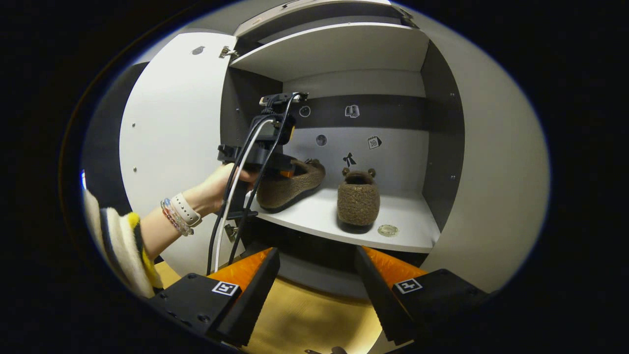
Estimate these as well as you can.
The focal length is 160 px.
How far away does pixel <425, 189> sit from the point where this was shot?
I'd estimate 35.2 cm.
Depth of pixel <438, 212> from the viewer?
It's about 23.0 cm away.
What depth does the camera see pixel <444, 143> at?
Roughly 22.2 cm.
